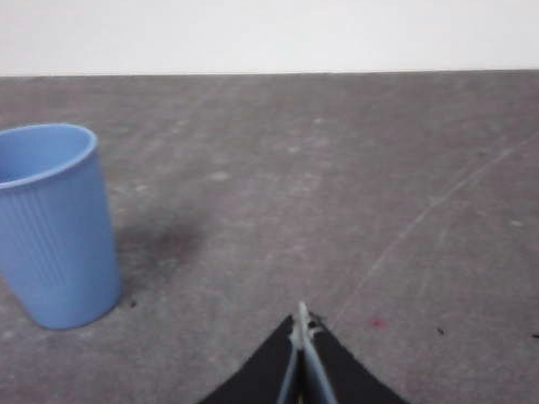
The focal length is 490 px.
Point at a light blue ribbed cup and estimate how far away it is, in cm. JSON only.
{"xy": [25, 187], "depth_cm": 23.9}
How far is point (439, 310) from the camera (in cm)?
30.0
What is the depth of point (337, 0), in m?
0.664
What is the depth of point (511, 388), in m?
0.250
